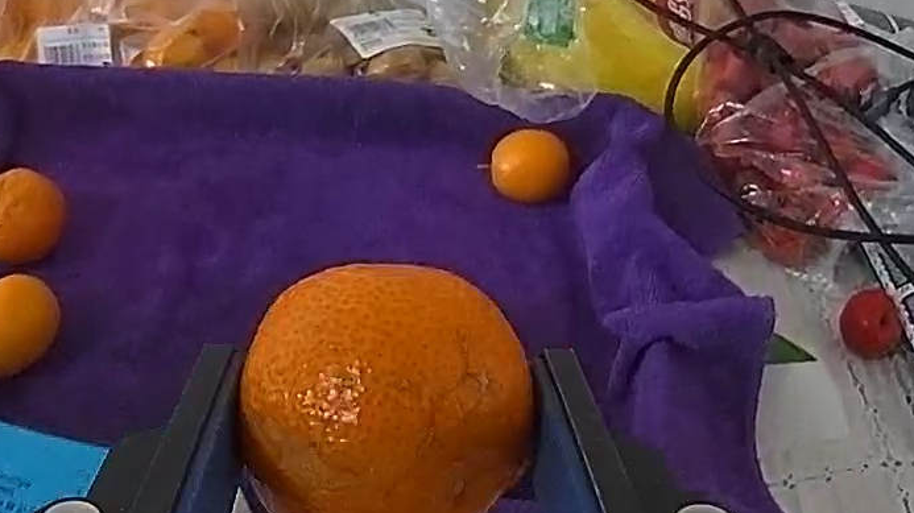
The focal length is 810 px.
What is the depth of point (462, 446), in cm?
9.9
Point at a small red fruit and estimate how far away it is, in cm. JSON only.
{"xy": [873, 334], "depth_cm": 27.3}
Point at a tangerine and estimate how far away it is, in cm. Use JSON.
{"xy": [16, 214], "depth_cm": 31.3}
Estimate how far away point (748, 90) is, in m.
0.355
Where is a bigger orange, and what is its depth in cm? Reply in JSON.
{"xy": [383, 381], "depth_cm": 9.9}
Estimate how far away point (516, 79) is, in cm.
36.4
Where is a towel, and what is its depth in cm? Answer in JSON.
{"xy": [207, 190], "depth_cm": 36.4}
